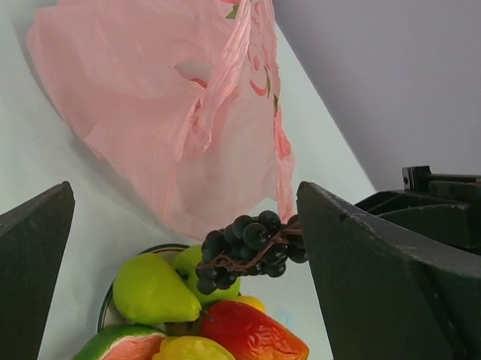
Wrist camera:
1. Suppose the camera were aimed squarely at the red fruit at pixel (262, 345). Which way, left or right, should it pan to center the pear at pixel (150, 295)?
left
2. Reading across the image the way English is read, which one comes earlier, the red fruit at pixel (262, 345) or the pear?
the pear
